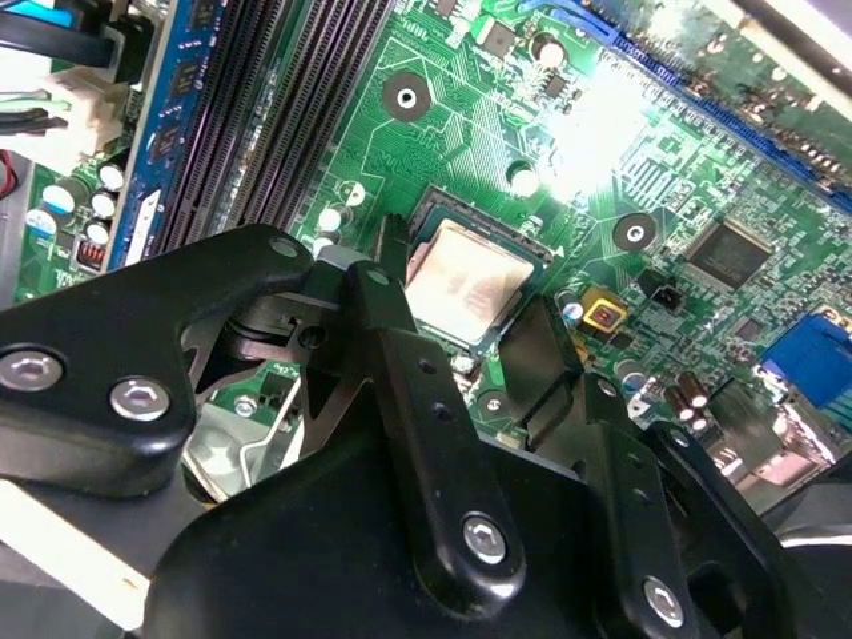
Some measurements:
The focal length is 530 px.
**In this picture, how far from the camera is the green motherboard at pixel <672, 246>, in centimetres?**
16 cm

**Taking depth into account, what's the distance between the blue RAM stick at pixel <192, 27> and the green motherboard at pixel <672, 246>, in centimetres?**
14 cm

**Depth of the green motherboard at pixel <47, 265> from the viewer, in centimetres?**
16 cm

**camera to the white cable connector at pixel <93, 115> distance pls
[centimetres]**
12 cm

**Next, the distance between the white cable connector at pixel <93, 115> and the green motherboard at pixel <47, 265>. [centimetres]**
7 cm

